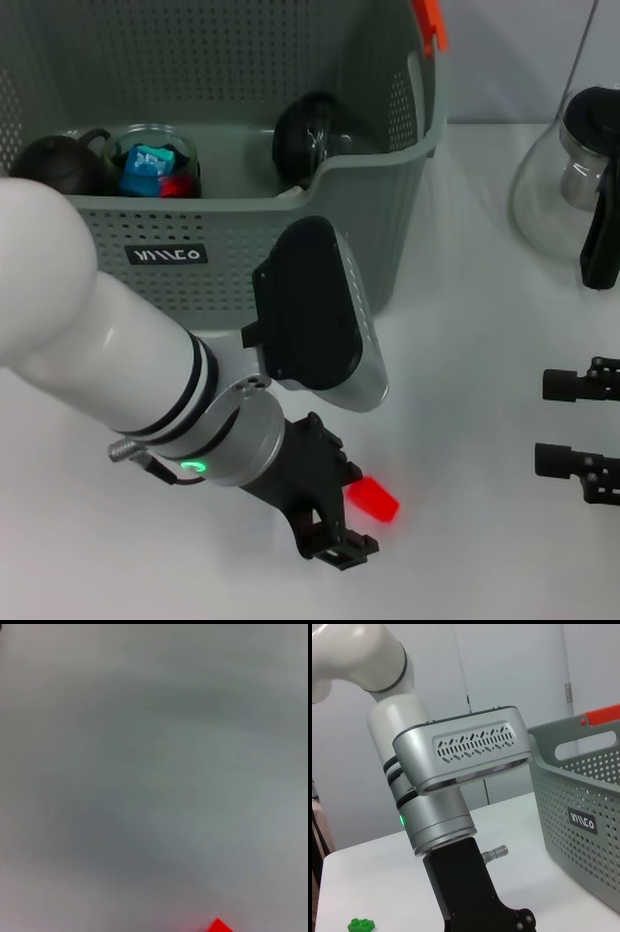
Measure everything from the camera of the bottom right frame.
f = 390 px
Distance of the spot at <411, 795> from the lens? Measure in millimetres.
357 millimetres

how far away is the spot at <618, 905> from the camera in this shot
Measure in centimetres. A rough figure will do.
43 centimetres

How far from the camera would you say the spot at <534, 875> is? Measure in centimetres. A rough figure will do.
56 centimetres

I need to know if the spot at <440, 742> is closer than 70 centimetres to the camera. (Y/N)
Y

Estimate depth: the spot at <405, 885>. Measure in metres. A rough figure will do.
0.61 metres

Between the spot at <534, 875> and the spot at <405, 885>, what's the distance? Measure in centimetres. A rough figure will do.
20 centimetres

